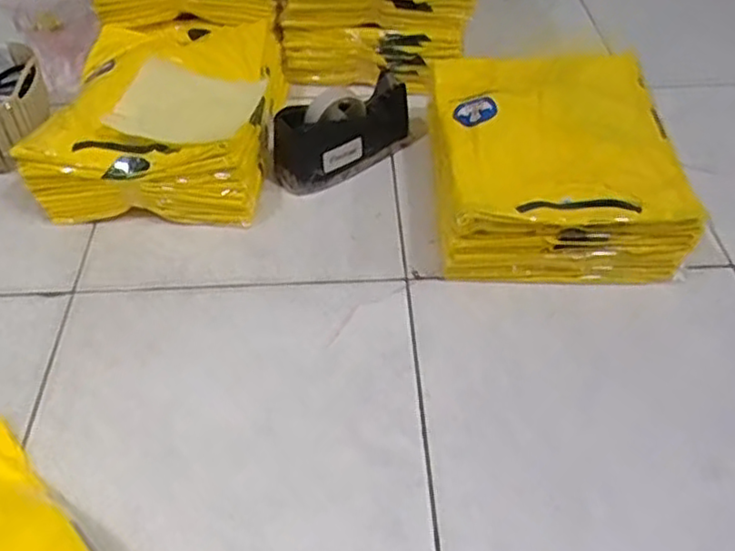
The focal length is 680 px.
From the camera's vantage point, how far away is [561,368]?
74.2 centimetres

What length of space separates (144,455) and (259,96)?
1.594 feet

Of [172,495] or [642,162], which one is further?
[642,162]

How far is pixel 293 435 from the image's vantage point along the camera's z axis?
672 mm

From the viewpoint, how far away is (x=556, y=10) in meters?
1.157

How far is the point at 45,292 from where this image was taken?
798 mm

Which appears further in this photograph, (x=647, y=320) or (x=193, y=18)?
(x=193, y=18)

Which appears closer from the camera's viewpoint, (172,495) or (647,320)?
(172,495)

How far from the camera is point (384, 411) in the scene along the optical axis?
2.266 feet

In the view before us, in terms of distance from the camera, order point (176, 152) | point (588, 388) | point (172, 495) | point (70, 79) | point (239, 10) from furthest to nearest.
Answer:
point (70, 79) > point (239, 10) > point (176, 152) > point (588, 388) > point (172, 495)

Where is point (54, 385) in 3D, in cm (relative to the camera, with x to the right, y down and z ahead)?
(-33.1, 11.6, 72.0)

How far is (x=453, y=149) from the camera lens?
2.628 ft

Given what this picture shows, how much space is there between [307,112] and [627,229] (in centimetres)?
42.0

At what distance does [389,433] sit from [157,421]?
0.761 feet

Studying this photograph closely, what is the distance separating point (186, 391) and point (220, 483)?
10.8cm

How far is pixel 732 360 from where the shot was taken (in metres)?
0.730

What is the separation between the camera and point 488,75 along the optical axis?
2.872ft

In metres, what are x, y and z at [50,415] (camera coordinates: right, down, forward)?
(-0.325, 0.143, 0.698)

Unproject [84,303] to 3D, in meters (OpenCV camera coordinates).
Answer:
(-0.328, 0.033, 0.788)

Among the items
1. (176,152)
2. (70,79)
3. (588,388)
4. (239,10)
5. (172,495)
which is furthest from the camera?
(70,79)

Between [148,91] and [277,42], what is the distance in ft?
0.782

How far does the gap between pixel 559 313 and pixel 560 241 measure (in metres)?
0.090

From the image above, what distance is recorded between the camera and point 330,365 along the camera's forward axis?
0.723m
